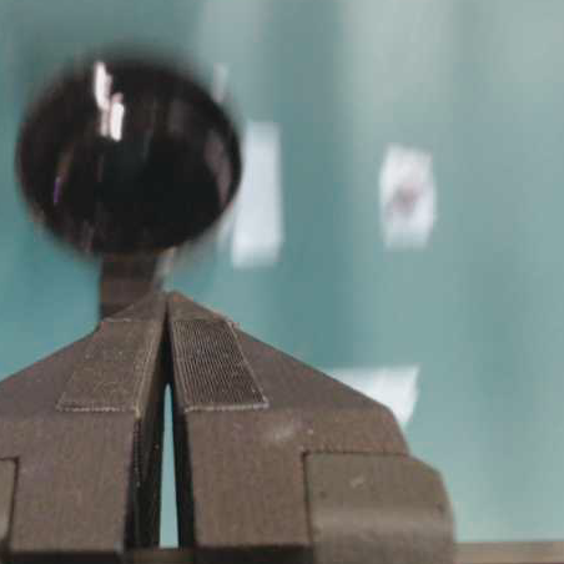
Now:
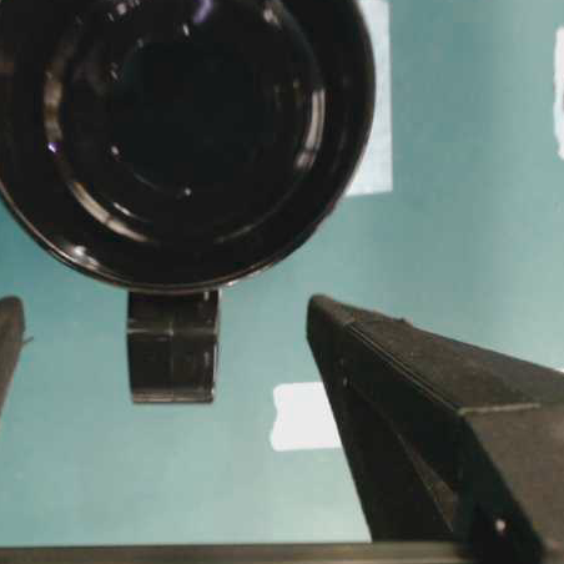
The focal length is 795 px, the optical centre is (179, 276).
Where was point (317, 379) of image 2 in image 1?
hidden
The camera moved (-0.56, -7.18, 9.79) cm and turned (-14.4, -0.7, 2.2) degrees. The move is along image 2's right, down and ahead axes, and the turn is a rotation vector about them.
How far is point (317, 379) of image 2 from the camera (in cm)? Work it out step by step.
In image 1: hidden, so can't triangulate
Estimated depth ≈ 22.5 cm
